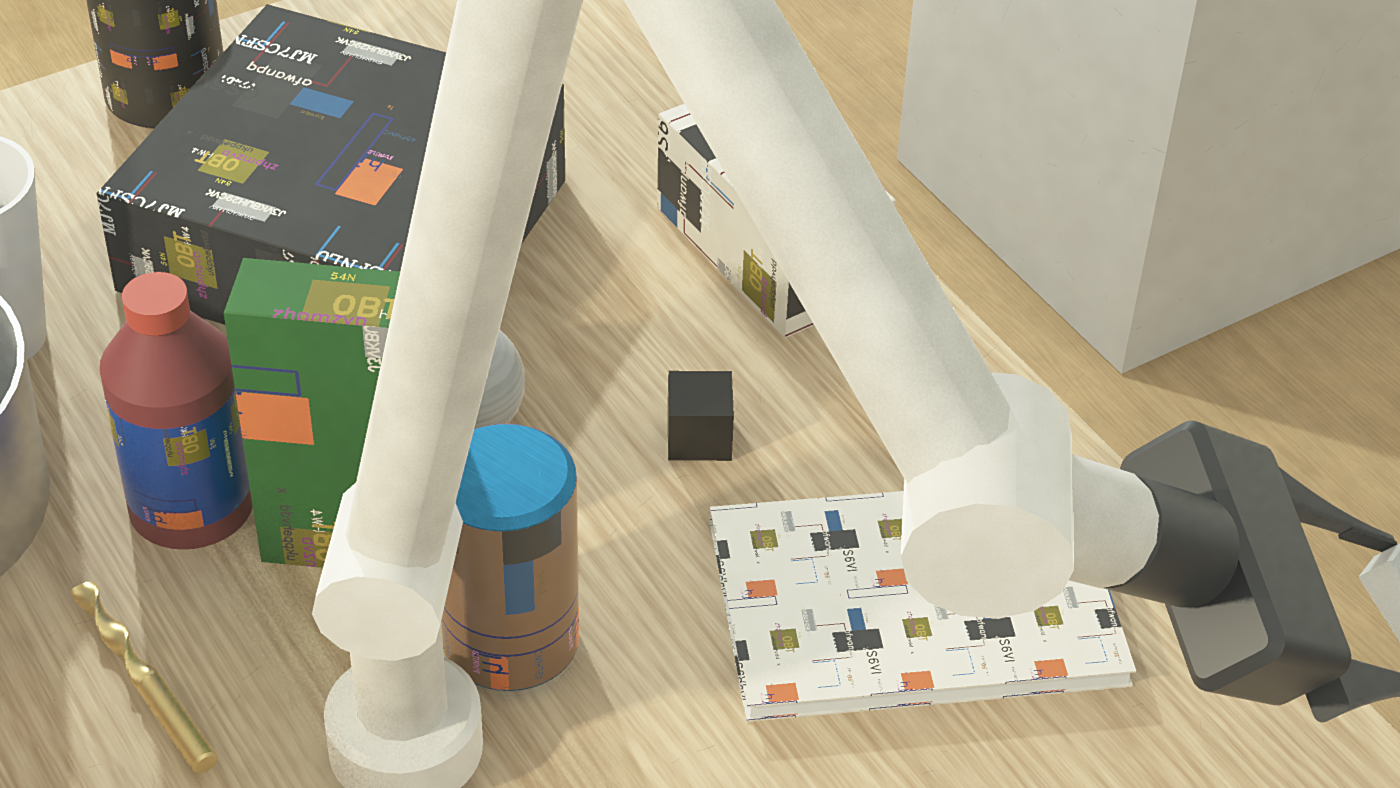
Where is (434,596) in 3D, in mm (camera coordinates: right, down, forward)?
(-111, 85, 1036)

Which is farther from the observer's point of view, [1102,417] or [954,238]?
[954,238]

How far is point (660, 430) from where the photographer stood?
130.7 centimetres

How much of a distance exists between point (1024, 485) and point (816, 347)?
1.934 ft

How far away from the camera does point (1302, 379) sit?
8.774ft

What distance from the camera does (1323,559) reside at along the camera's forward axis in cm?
248.9

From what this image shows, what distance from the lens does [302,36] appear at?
56.10 inches

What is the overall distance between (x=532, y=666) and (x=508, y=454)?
110 millimetres

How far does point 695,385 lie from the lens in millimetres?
1285

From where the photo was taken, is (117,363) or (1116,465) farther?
(1116,465)

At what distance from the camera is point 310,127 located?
136.6 centimetres

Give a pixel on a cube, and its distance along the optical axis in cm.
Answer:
(700, 415), 126.9 cm

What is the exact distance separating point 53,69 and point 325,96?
1735 mm

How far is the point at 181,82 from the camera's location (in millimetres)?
1452

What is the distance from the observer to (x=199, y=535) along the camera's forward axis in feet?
4.050

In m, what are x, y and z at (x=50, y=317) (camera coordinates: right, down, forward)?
(-0.357, -0.042, 1.357)

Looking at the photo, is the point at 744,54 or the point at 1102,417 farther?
the point at 1102,417

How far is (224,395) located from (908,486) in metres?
0.493
